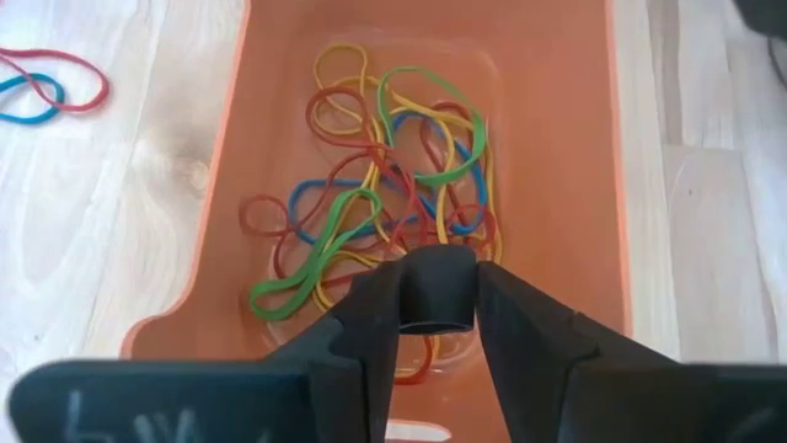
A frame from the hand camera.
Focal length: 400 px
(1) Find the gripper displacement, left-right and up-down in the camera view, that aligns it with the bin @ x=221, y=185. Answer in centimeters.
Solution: 7.7 cm to the left / 1.5 cm up
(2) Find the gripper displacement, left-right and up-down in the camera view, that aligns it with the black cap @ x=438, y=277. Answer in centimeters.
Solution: 0.1 cm to the right / 0.8 cm up
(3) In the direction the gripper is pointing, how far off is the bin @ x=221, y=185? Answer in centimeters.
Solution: about 5.3 cm
